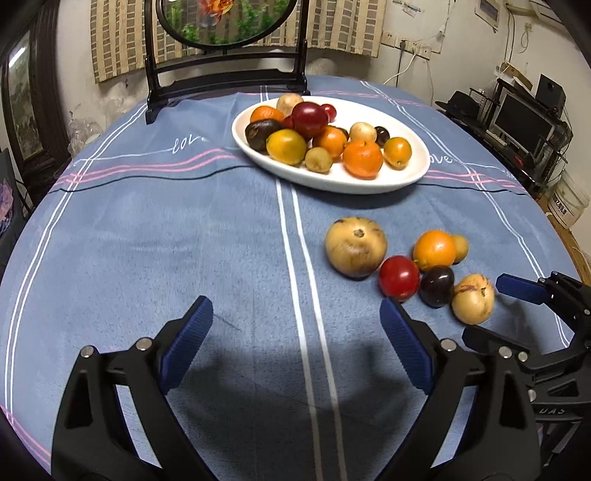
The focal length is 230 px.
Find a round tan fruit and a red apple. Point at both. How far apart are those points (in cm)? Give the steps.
Round tan fruit: pixel (355, 244), depth ≈ 14.6 cm
Red apple: pixel (310, 119), depth ≈ 20.7 cm
Offset across the image ≈ 12.4 cm
Depth offset = 20.7 − 14.6 = 6.1 cm
Total distance = √(offset across the image² + depth offset²) = √(12.4² + 6.1²) = 13.8 cm
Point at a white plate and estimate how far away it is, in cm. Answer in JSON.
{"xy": [349, 112], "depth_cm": 33.8}
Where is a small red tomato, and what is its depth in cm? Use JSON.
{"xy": [399, 273], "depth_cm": 13.7}
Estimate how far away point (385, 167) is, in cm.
25.3
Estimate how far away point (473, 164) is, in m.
0.301
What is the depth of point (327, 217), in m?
0.195
